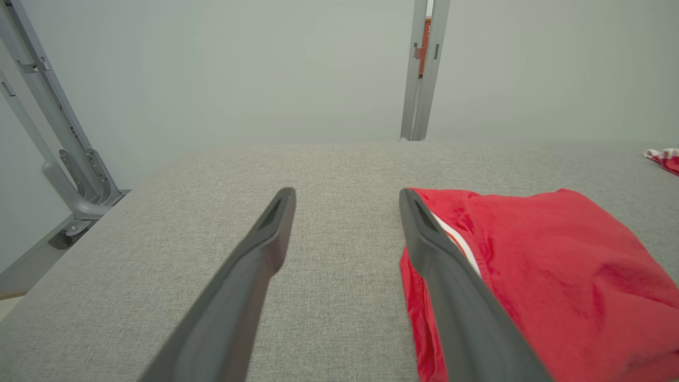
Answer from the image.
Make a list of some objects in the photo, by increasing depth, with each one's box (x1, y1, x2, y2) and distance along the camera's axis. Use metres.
- red cloth: [401, 189, 679, 382]; 0.169 m
- gray metal frame: [401, 0, 428, 141]; 0.634 m
- gray metal frame: [412, 0, 450, 141]; 0.674 m

